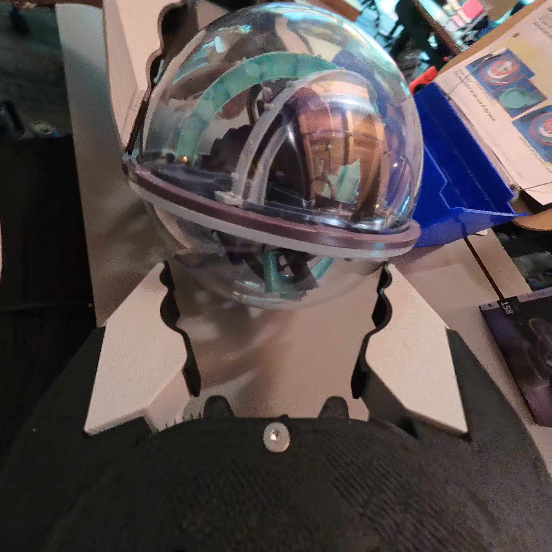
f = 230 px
Which is the more distant of the spot at pixel <347, 270> and the spot at pixel <80, 33>? Reply in plain English.
Looks like the spot at pixel <80, 33>.
The spot at pixel <316, 91> nearer to the lens than the spot at pixel <531, 67>?
Yep
Depth reading at the maze ball at <268, 155> in centimeters? Reply in plain English.
It's about 8.3 cm away.
Estimate depth: the spot at pixel <162, 427>. In centimeters, please. Reply in plain English.
About 6.4 cm.
Which has the lower depth value, the spot at pixel <306, 166> or the spot at pixel <497, 143>? Reply in plain English.
The spot at pixel <306, 166>, by the look of it.
